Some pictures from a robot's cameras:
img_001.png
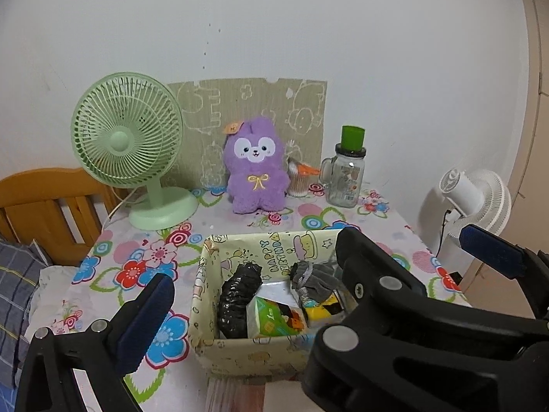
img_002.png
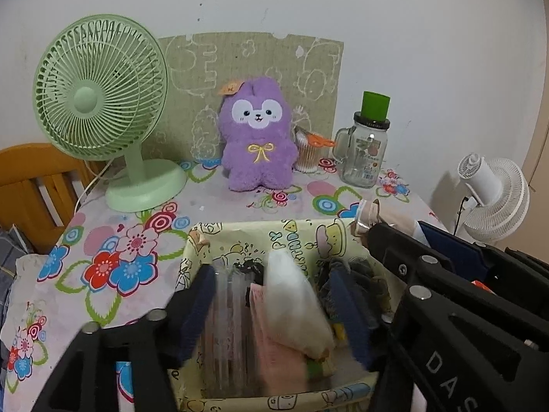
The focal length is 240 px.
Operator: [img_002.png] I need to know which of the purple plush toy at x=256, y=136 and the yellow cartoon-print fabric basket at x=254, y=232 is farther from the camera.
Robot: purple plush toy
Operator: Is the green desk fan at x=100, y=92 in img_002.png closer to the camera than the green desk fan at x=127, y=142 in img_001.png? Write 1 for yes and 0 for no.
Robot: 1
